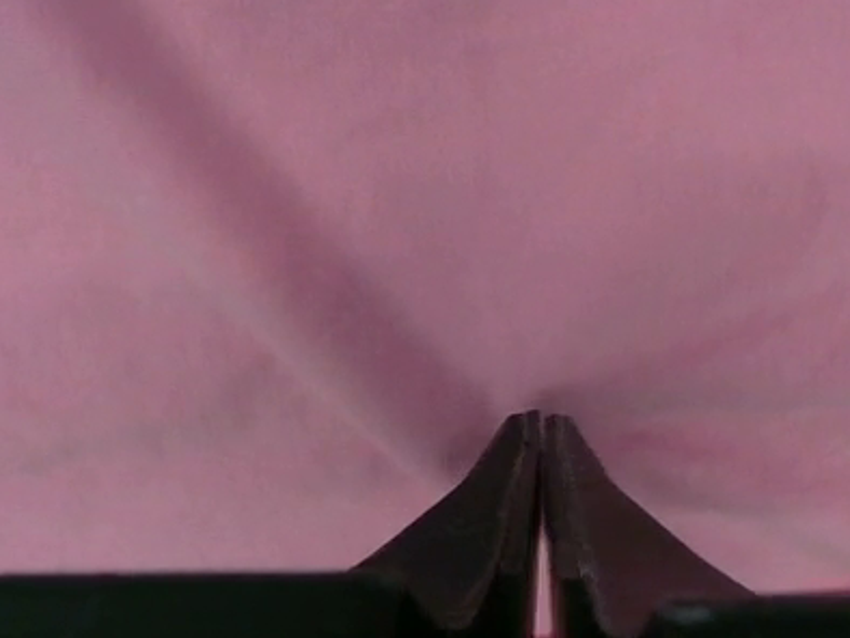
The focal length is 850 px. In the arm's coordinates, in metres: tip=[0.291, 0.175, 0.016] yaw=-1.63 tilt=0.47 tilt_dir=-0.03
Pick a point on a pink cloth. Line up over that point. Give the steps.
Pink cloth: at (294, 141)
Going straight down, the gripper lands at: (541, 412)
Error right in the image ≈ -0.039 m
Error up in the image ≈ 0.050 m
Image right, in the arm's axes = (cos(yaw), sin(yaw)) = (cos(-1.63), sin(-1.63)) = (-0.059, -0.998)
Image up, in the arm's axes = (-sin(yaw), cos(yaw)) = (0.998, -0.059)
Move = error right * image right + error up * image up = -0.039 * (-0.059, -0.998) + 0.050 * (0.998, -0.059) = (0.052, 0.036) m
Goal = tip + move = (0.291, 0.175) + (0.052, 0.036) = (0.343, 0.211) m
Length of the move = sqrt(0.052^2 + 0.036^2) = 0.063 m
Lined up to begin with (within 0.02 m)? 0.063 >= 0.02, so no
